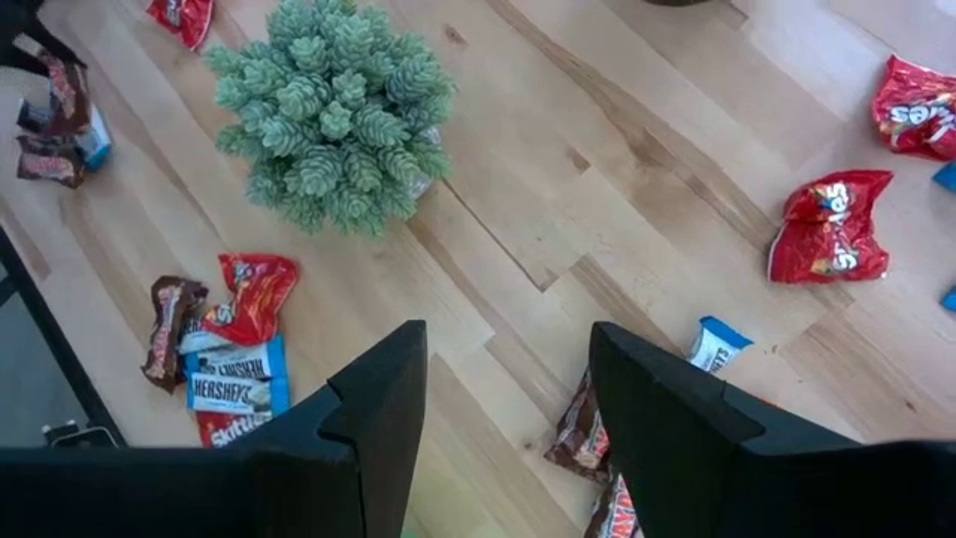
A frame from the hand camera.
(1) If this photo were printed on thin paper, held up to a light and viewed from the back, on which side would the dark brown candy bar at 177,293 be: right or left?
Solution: right
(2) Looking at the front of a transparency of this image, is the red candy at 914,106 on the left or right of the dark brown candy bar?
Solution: right
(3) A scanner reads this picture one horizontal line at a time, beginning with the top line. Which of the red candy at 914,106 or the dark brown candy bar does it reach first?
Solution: the red candy
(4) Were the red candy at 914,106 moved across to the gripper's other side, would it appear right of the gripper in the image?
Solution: no
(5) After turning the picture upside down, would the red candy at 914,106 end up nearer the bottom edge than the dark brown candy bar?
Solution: yes
